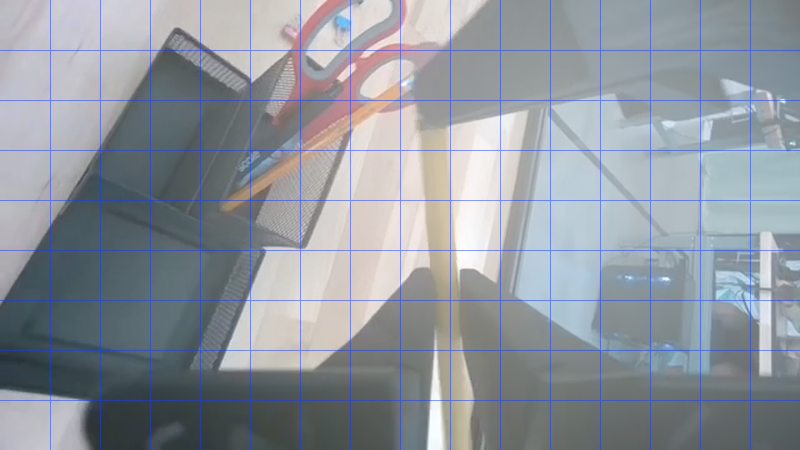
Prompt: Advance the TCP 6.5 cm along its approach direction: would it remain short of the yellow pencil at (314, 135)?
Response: yes

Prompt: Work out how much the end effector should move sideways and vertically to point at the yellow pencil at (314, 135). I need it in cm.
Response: About 6.3 cm left and 1.8 cm up.

